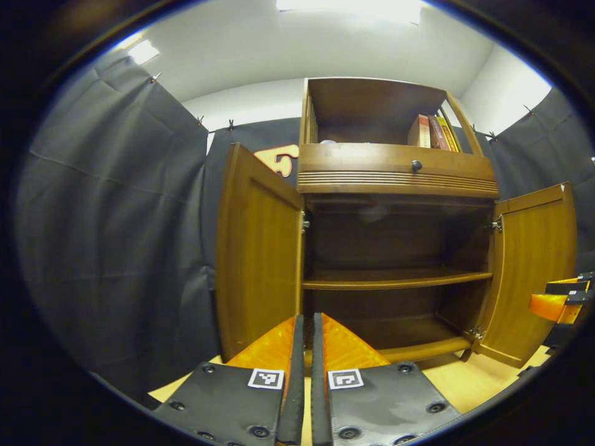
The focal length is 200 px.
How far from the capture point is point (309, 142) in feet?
1.972

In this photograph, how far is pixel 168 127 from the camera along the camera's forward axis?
74.0 cm

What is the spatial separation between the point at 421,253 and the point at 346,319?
1.463 ft

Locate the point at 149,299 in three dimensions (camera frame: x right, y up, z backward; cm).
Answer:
(-61.9, -35.1, -58.9)

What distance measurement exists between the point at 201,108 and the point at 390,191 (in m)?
2.642

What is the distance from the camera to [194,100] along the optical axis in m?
1.976

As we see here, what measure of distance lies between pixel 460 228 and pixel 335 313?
2.067 feet

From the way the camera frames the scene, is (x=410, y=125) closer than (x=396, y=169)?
No

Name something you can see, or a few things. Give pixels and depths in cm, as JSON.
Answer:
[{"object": "open shoe cabinet", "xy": [396, 179], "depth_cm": 41.3}]

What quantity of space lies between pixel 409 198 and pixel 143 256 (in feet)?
3.057

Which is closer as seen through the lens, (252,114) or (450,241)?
(450,241)

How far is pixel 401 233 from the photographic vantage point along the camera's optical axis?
721mm

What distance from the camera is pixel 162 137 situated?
70.6cm

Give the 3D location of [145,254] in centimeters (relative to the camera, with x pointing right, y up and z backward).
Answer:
(-62.0, -14.2, -62.1)

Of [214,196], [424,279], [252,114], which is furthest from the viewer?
[252,114]

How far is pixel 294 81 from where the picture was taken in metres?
1.869

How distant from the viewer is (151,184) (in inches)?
26.58

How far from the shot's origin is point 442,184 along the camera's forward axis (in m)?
0.386
